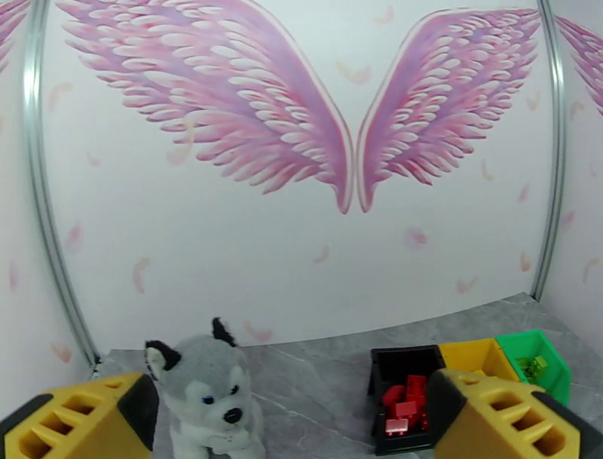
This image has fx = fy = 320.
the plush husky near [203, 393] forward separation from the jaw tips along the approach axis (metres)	0.124
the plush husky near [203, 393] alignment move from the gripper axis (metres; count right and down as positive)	[-0.093, 0.192]
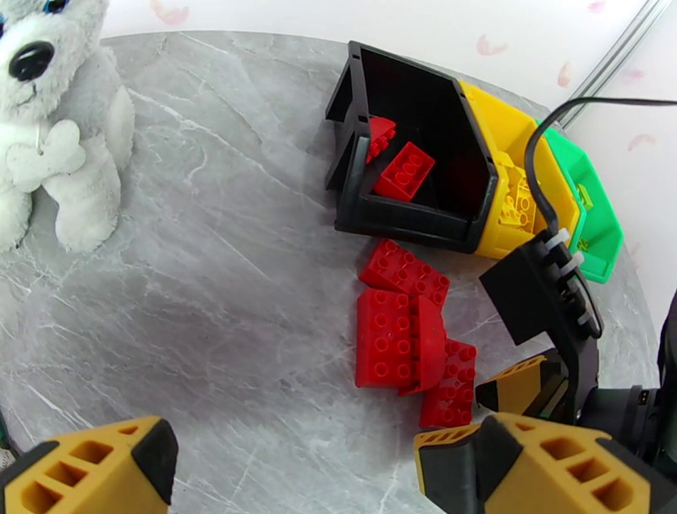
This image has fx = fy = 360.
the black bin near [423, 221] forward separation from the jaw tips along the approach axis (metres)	0.181
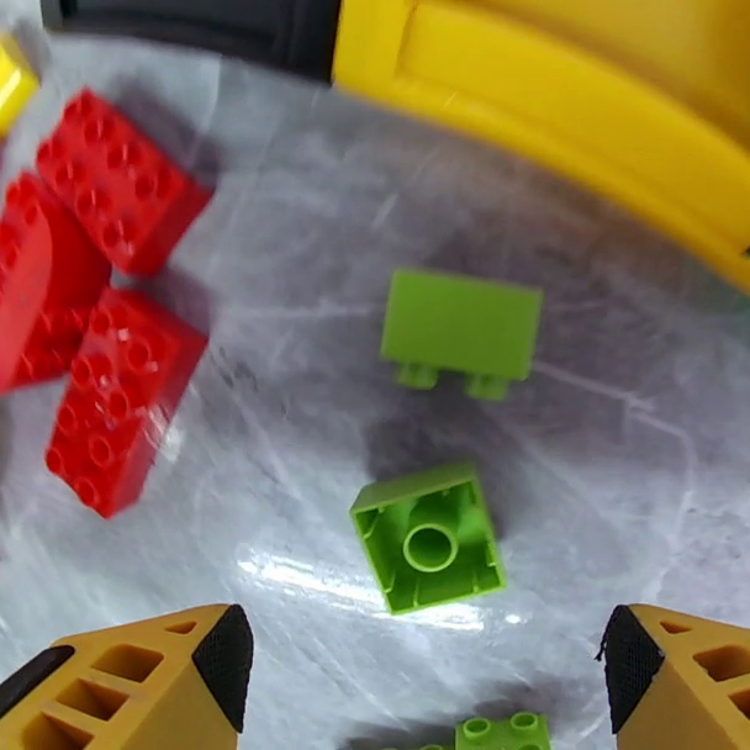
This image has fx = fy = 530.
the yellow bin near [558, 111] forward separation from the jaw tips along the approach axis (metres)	0.050
